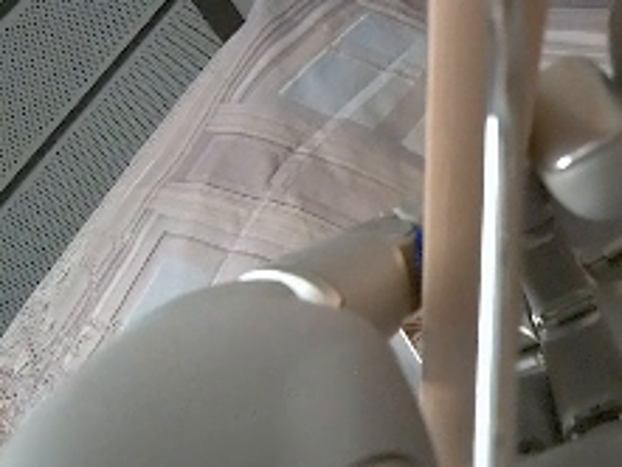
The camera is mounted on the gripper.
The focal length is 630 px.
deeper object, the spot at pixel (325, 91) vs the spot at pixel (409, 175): the spot at pixel (325, 91)
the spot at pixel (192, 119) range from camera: 73.2cm
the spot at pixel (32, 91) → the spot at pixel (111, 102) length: 14.7cm
